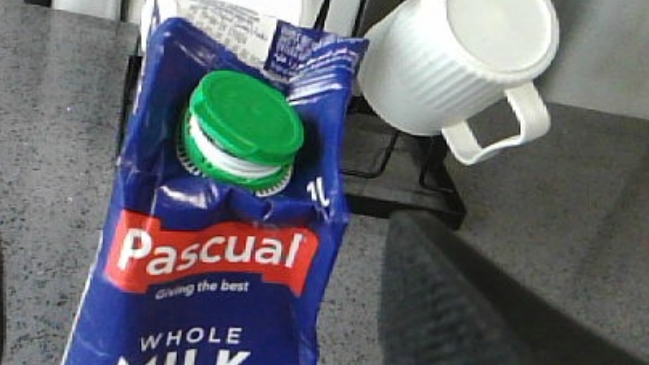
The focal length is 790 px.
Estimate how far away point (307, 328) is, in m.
0.206
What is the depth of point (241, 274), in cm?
20.0
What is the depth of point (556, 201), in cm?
56.7
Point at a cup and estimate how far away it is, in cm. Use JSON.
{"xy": [466, 44], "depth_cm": 41.6}
